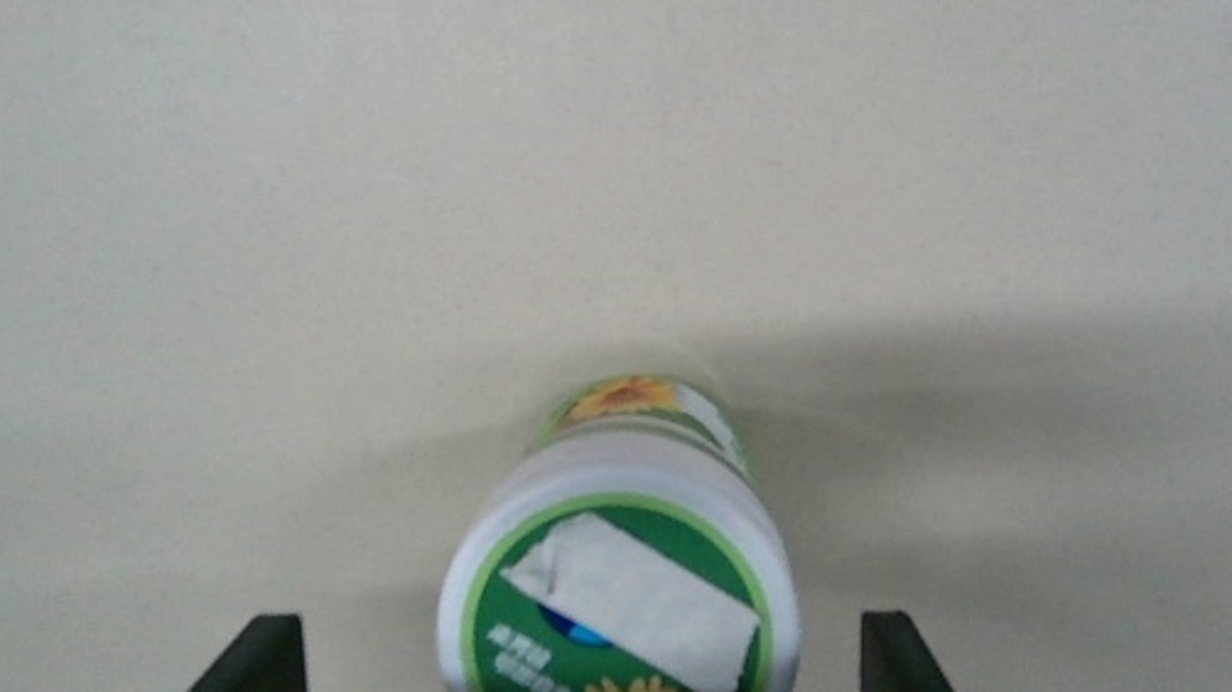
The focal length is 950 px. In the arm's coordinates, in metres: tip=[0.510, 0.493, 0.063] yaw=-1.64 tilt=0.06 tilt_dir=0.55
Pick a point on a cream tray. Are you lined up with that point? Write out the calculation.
Cream tray: at (1127, 148)
Where the gripper would land: (587, 620)
Offset right in the image ≈ 0.117 m
Offset up in the image ≈ 0.080 m
Image right, in the arm's axes = (cos(yaw), sin(yaw)) = (cos(-1.64), sin(-1.64)) = (-0.069, -0.998)
Image up, in the arm's axes = (-sin(yaw), cos(yaw)) = (0.998, -0.069)
Move = offset right * image right + offset up * image up = 0.117 * (-0.069, -0.998) + 0.080 * (0.998, -0.069) = (0.072, -0.122) m
Goal = tip + move = (0.510, 0.493) + (0.072, -0.122) = (0.582, 0.371) m
Length of the move = sqrt(0.072^2 + (-0.122)^2) = 0.142 m
Lined up (within 0.02 m)? 0.142 >= 0.02, so no
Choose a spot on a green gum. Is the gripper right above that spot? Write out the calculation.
Green gum: at (617, 651)
Where the gripper would land: (587, 620)
Offset right in the image ≈ 0.006 m
Offset up in the image ≈ 0.001 m
Image right, in the arm's axes = (cos(yaw), sin(yaw)) = (cos(-1.64), sin(-1.64)) = (-0.069, -0.998)
Image up, in the arm's axes = (-sin(yaw), cos(yaw)) = (0.998, -0.069)
Move = offset right * image right + offset up * image up = 0.006 * (-0.069, -0.998) + 0.001 * (0.998, -0.069) = (0.001, -0.006) m
Goal = tip + move = (0.510, 0.493) + (0.001, -0.006) = (0.511, 0.487) m
Length of the move = sqrt(0.001^2 + (-0.006)^2) = 0.006 m
Lined up (within 0.02 m)? 0.006 < 0.02, so yes
